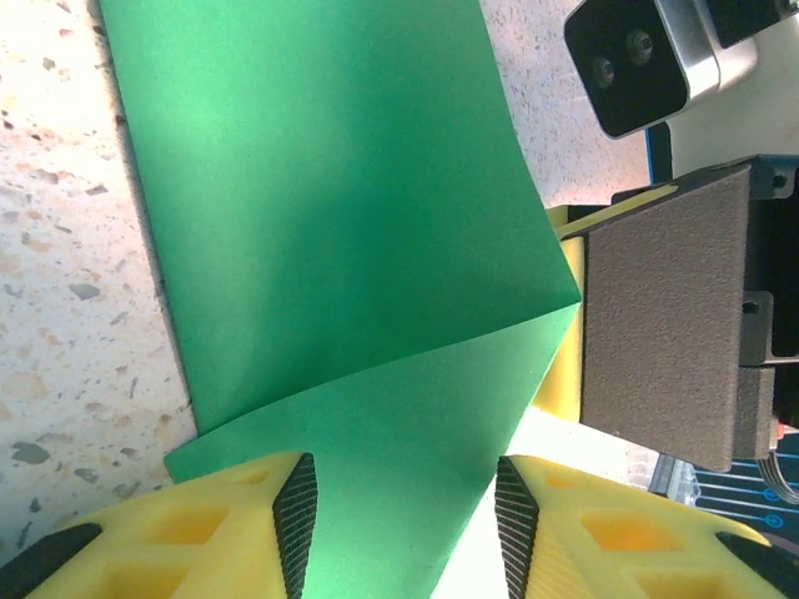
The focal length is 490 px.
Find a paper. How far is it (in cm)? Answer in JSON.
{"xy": [337, 186], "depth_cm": 11.6}
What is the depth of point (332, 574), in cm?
10.6
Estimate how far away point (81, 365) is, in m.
0.081
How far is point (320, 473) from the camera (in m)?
0.104
